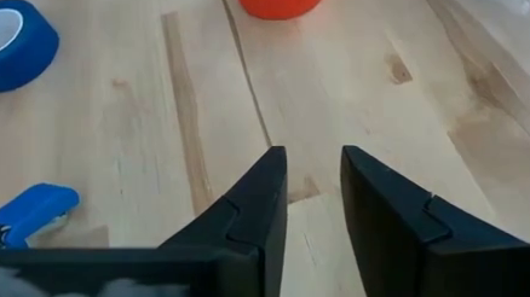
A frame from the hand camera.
Operator: To slip past the blue stapler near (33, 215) without contact, should the gripper travel along the left or right part of the frame?
Options: right | left
Robot: right
Operator: After a pan to centre the blue stapler that stops halfway, on which side of centre does the blue stapler remain, left or right?
Options: right | left
Robot: left
